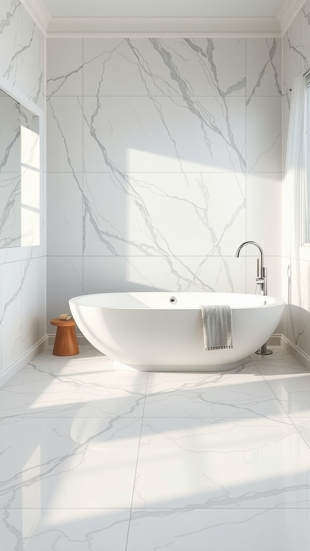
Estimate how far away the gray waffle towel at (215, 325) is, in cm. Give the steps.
Opposite edges: (216, 305), (216, 350)
Physical size: about 29.4 cm
Size in pixels = 350 - 305 = 45 px
Focal length: about 520 px
Depth = focal length * physical size / size in pixels = 520 * 29.4 / 45 = 339.7 cm
